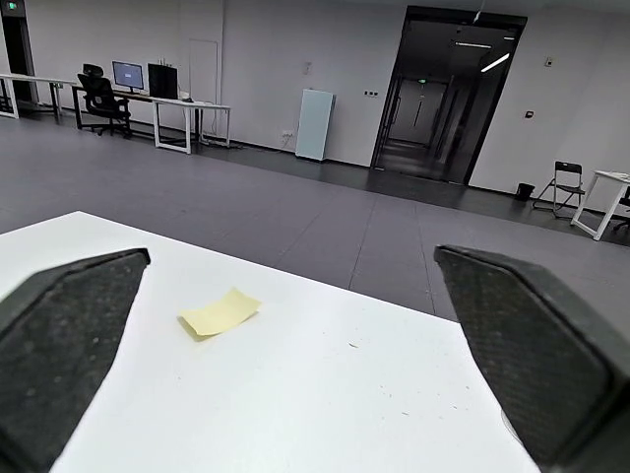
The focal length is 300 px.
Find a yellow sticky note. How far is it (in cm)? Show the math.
Position in the image: (220, 310)
Endpoints: (186, 329), (253, 298)
Span in the image = √((253 - 186)² + (329 - 298)²) = 74 px
Physical span ≈ 8.8 cm
Depth = focal length × physical span / span in the image = 300 × 8.8 / 74 = 35.7 cm
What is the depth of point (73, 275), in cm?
6.7
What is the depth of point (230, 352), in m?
0.31
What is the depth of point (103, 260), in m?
0.08
